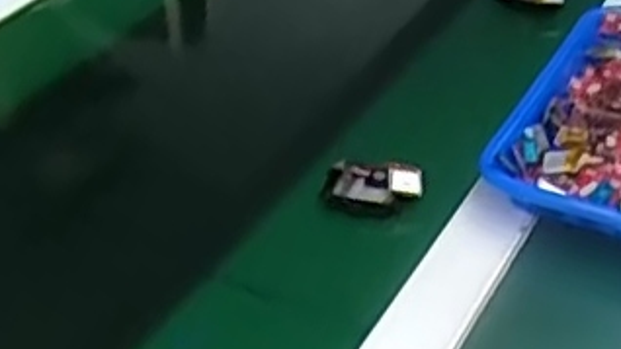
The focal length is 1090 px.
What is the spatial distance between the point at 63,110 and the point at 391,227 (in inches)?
34.12

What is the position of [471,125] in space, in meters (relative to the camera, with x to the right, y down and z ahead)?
(0.139, -0.042, 0.946)

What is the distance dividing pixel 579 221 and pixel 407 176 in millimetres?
96

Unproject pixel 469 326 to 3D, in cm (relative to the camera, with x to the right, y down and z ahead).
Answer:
(7.7, 7.3, 53.4)

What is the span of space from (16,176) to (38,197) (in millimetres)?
46

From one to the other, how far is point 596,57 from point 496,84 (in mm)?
180

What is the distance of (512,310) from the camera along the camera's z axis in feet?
1.79

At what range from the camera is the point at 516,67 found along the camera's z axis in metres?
0.89

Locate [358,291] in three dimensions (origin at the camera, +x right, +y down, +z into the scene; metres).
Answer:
(0.030, 0.073, 0.688)

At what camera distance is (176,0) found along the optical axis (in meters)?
2.42

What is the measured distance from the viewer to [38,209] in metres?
1.49

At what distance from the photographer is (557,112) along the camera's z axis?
2.170 ft

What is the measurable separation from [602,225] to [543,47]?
12.55 inches

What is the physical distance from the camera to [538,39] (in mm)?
860

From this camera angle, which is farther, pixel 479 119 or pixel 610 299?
pixel 479 119

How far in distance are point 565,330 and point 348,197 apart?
0.476 ft

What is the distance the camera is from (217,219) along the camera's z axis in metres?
1.62

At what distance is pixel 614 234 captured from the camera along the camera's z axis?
58.5cm

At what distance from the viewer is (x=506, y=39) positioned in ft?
2.82
